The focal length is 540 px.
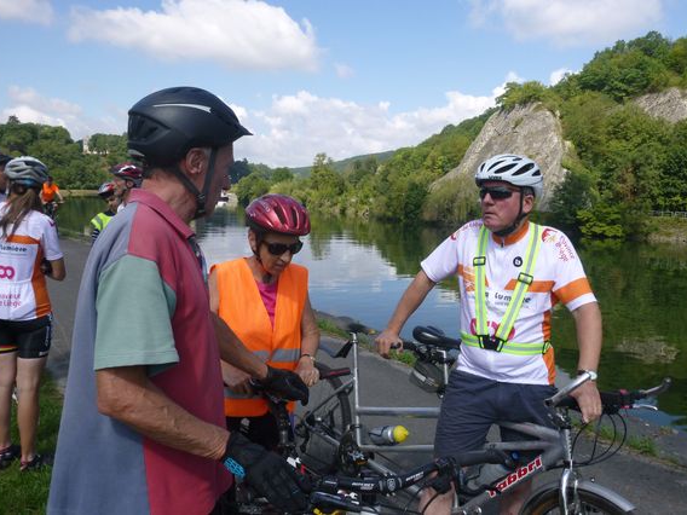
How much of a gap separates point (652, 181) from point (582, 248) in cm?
1705

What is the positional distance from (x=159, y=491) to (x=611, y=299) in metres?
21.8

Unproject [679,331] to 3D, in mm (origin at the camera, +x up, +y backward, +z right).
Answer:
(-2108, -15454, 9498)

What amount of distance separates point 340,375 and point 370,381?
279cm

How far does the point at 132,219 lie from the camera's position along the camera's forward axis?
148 centimetres

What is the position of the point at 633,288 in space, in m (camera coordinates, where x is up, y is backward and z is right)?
(-1.31, -23.13, 12.29)

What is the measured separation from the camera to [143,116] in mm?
1709

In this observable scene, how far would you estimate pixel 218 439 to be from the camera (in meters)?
1.57

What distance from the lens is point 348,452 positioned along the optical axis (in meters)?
3.99

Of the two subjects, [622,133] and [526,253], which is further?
[622,133]

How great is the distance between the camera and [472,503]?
295 centimetres

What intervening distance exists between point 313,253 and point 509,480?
3110cm

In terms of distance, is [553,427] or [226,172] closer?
[226,172]

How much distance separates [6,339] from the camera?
4.00m

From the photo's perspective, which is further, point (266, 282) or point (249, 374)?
point (266, 282)

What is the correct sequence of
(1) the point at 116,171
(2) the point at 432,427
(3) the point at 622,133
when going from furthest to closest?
(3) the point at 622,133
(1) the point at 116,171
(2) the point at 432,427

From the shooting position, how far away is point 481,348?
3.03 meters

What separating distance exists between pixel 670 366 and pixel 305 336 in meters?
11.3

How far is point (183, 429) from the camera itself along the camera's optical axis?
1485 millimetres

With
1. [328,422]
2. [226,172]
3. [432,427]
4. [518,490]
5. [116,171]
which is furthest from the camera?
[116,171]

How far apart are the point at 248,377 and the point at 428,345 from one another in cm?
125

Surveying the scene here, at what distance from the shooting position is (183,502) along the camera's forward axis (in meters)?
1.61

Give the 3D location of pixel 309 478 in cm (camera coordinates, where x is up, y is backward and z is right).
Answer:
(-68, -164, -11)
